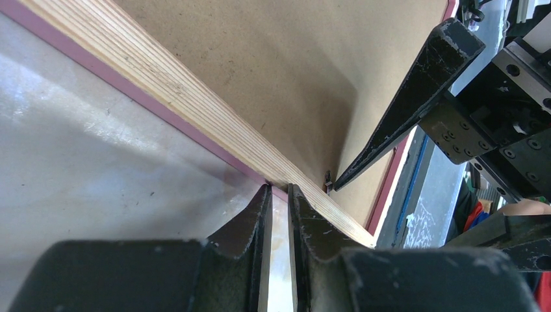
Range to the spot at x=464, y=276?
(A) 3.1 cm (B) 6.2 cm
A
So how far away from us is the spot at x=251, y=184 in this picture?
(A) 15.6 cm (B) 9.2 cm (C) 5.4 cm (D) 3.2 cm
A
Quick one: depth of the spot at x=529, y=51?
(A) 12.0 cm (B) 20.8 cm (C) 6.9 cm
A
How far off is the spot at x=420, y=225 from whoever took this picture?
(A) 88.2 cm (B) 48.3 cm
B
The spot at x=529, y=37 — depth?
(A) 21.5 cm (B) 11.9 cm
B
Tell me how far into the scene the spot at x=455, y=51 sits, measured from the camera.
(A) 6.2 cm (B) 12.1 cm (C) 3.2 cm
B
